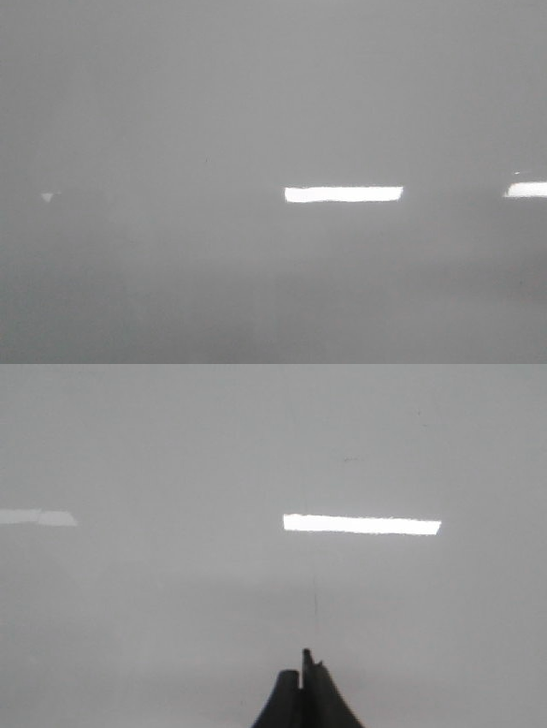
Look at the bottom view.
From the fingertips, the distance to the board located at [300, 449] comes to 0.224 m.
